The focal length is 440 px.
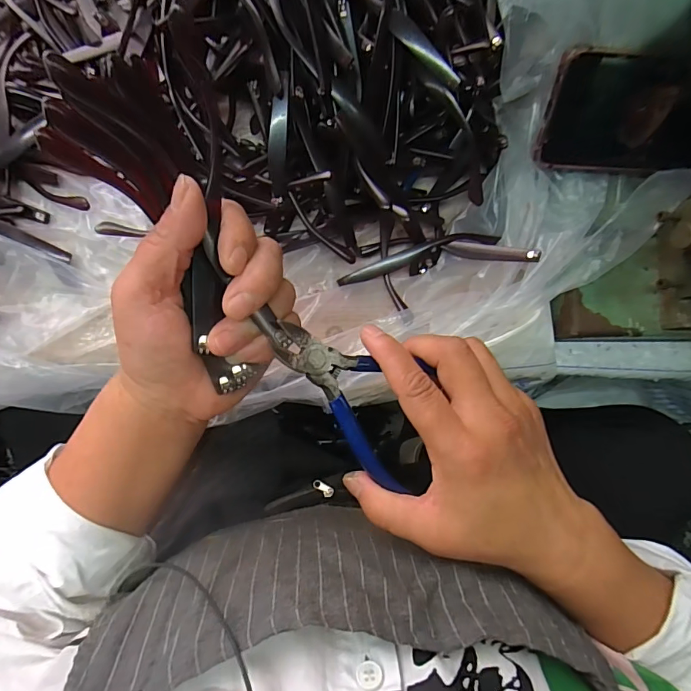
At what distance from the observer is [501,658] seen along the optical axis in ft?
0.600

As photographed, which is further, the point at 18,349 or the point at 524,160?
the point at 524,160

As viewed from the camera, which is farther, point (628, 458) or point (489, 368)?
point (628, 458)

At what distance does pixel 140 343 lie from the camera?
0.638 ft

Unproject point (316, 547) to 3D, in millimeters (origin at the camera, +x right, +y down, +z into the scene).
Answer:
(-15, 103, 226)

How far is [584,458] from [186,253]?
16.58 inches

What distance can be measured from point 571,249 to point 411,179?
0.132 metres

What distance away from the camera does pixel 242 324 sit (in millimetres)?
210

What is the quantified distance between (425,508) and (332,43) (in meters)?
0.290

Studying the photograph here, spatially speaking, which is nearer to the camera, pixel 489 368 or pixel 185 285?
pixel 185 285

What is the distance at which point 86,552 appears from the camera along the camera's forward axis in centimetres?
22.7

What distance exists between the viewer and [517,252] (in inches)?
13.11

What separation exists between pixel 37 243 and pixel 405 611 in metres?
0.339

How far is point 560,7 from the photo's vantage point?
0.916ft

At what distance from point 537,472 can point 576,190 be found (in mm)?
242

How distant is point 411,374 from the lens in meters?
0.216

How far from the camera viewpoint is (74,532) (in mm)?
223

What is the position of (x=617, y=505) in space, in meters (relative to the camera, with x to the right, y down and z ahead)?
(0.252, 0.148, 0.408)

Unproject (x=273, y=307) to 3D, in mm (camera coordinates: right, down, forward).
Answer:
(-35, -19, 216)

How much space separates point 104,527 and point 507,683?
0.668 feet

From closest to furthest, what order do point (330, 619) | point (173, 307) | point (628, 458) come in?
point (330, 619)
point (173, 307)
point (628, 458)

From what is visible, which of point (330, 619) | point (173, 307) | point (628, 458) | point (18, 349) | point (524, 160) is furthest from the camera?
point (628, 458)

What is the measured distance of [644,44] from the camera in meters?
0.298
